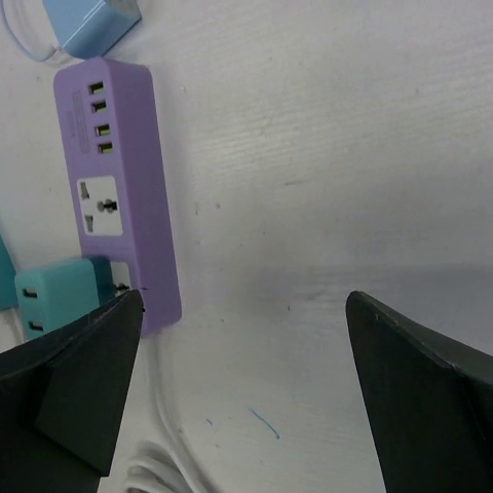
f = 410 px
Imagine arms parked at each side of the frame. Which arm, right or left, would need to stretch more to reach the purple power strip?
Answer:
Right
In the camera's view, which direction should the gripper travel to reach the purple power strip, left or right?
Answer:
Left
